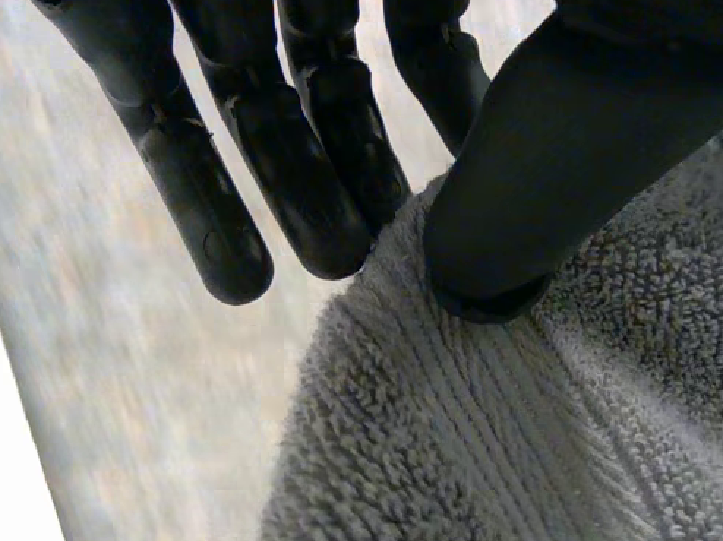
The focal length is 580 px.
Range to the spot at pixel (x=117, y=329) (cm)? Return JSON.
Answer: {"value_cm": 67.5}
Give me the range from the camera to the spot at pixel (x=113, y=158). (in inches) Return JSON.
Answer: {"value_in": 26.5}
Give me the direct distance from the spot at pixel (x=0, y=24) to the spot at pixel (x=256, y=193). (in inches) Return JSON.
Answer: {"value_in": 12.9}
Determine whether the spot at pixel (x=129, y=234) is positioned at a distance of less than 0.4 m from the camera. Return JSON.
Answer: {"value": false}
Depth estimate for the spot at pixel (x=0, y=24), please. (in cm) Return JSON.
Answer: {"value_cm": 66.0}
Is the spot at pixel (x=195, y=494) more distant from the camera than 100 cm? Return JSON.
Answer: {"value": false}
